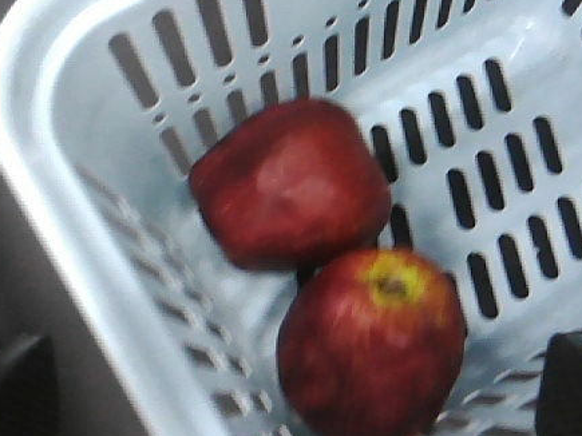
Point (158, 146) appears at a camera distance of 27 cm.
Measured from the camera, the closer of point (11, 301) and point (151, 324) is point (151, 324).
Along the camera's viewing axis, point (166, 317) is 19 cm out.
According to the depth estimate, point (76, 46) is 19 cm from the camera.
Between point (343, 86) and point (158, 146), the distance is 10 cm.
